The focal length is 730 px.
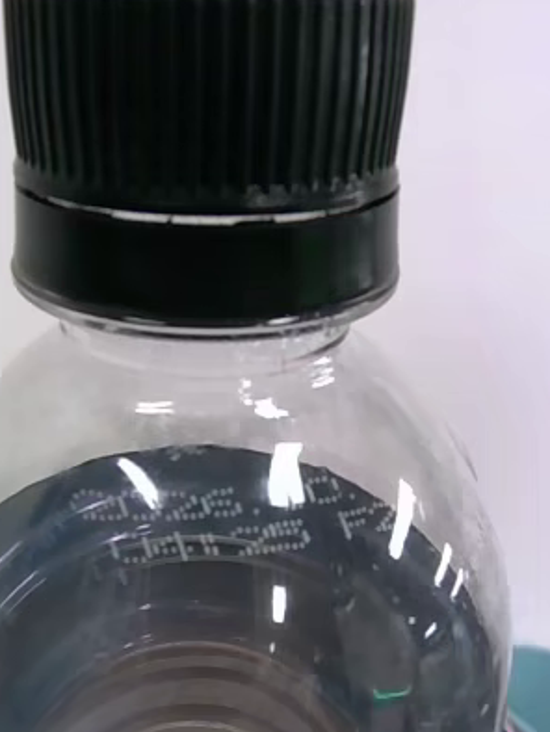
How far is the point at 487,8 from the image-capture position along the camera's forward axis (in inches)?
17.52

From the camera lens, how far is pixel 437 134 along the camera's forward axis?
44.9cm

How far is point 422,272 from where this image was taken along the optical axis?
0.46 m

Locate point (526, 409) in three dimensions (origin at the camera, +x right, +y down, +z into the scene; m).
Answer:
(0.172, 0.031, 0.518)

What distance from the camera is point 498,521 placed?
534mm

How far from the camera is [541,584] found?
56.8cm

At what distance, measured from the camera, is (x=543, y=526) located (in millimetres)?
553

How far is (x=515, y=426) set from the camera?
0.52 metres

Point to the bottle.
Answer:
(203, 588)

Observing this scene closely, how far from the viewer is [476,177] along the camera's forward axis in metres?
0.46

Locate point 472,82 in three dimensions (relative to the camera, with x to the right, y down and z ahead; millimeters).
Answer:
(113, -162, 451)
